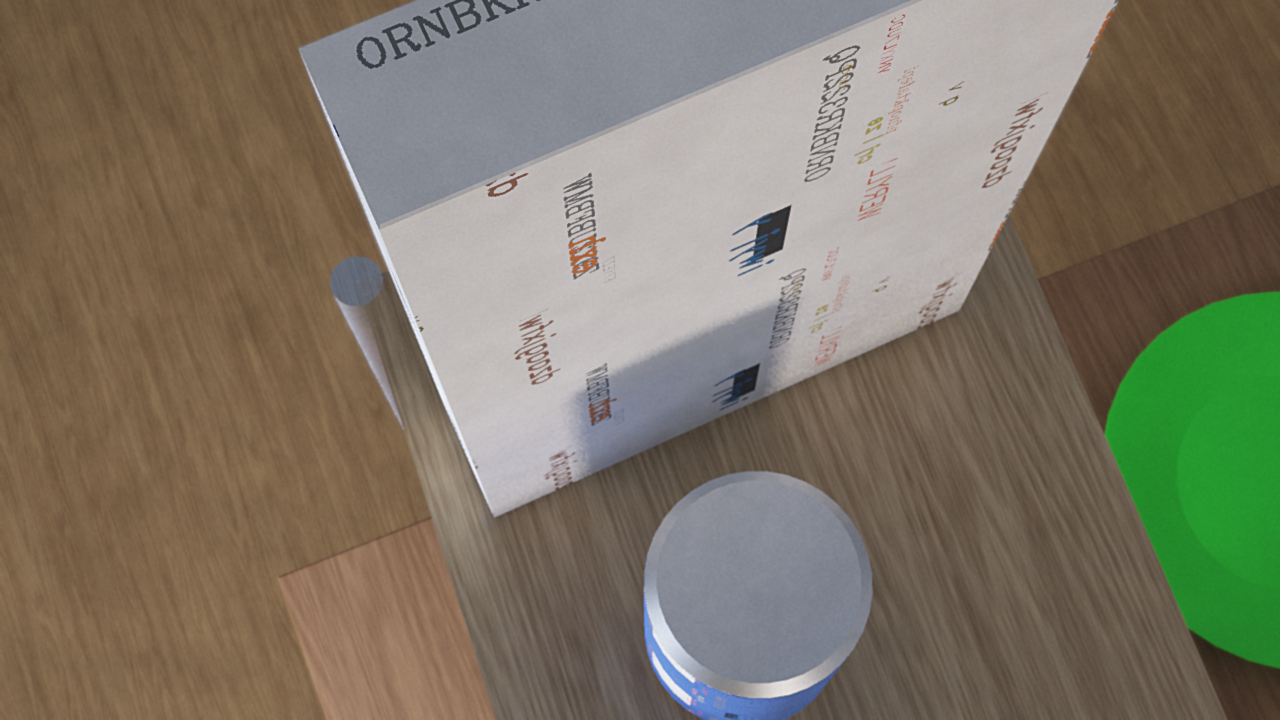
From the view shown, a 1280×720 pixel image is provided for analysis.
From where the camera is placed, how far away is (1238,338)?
1.283 metres

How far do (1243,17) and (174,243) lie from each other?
4.455 feet

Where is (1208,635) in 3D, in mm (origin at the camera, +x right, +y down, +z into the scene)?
(376, 182, 1214)

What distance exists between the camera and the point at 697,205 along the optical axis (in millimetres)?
485

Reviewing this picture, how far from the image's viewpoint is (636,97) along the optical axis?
416 mm

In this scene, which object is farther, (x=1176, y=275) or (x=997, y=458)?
(x=1176, y=275)

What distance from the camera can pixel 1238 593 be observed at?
1.238m

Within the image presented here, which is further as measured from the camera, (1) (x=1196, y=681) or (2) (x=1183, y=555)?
(2) (x=1183, y=555)

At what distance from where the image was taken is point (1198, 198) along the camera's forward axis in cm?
223.9

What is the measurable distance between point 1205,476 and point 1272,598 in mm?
93

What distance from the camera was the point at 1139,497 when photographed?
1.250 metres

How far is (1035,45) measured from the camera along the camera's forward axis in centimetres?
48.5

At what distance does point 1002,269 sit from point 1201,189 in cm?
160.9

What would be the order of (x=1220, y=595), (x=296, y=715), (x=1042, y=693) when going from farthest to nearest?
1. (x=296, y=715)
2. (x=1220, y=595)
3. (x=1042, y=693)

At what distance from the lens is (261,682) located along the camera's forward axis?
207.8cm

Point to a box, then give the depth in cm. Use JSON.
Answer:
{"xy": [680, 196], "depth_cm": 47.3}

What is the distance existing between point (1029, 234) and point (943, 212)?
5.512ft

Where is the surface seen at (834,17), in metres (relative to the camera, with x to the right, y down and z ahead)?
(0.045, -0.079, 0.422)
